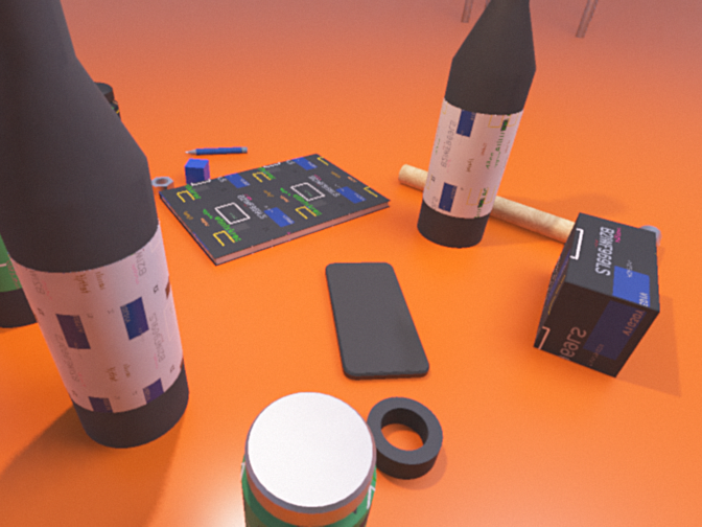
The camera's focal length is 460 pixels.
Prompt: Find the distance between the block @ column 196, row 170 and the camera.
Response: 0.582 m.

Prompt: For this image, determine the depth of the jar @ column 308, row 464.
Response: 0.194 m.

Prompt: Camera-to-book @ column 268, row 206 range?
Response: 0.548 m.

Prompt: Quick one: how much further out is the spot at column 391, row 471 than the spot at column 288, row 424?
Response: 0.095 m.

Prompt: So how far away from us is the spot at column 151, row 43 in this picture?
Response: 1.186 m.

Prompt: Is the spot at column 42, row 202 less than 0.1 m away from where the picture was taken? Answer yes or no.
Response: No.

